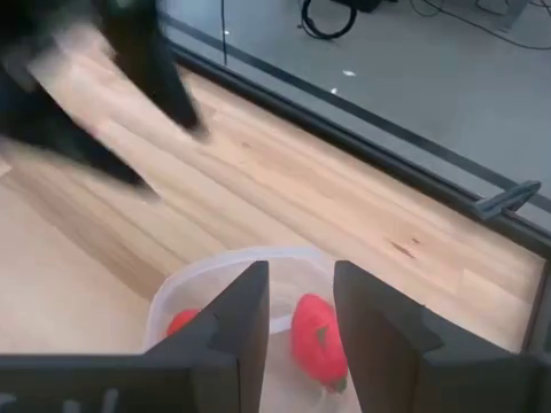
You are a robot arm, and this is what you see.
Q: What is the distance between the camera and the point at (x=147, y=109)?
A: 0.481 meters
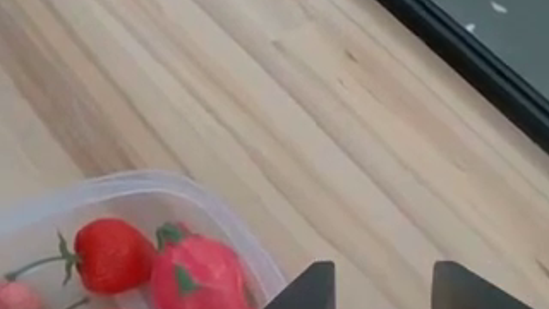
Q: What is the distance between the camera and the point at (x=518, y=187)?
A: 0.385 meters
